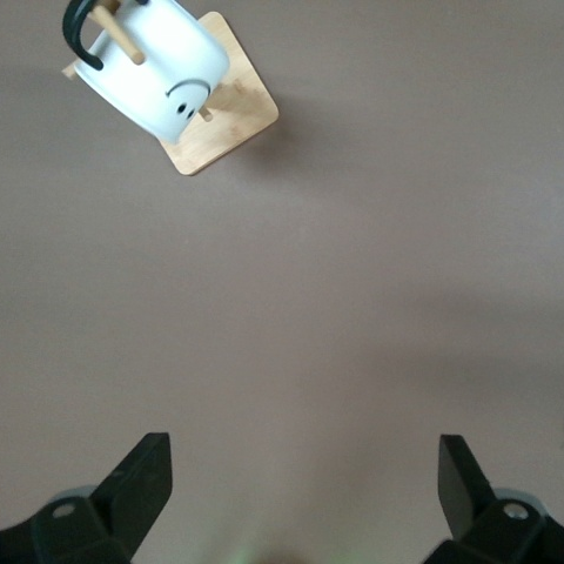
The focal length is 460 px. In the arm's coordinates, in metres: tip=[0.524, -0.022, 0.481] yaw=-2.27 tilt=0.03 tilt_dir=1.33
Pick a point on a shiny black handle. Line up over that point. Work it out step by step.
Shiny black handle: at (75, 22)
Where the gripper would land: (336, 296)
Gap right in the picture ≈ -0.163 m
Gap up in the picture ≈ 0.230 m
Picture right, in the arm's axes = (cos(yaw), sin(yaw)) = (cos(-2.27), sin(-2.27)) = (-0.644, -0.765)
Picture up, in the arm's axes = (-sin(yaw), cos(yaw)) = (0.765, -0.644)
Move = gap right × picture right + gap up × picture up = -0.163 × (-0.644, -0.765) + 0.230 × (0.765, -0.644) = (0.281, -0.023) m
New position = tip + move = (0.524, -0.022) + (0.281, -0.023) = (0.805, -0.045) m
Length of the move = √(0.281² + (-0.023)²) = 0.282 m
Already lined up (within 0.02 m)? 0.282 ≥ 0.02, so no
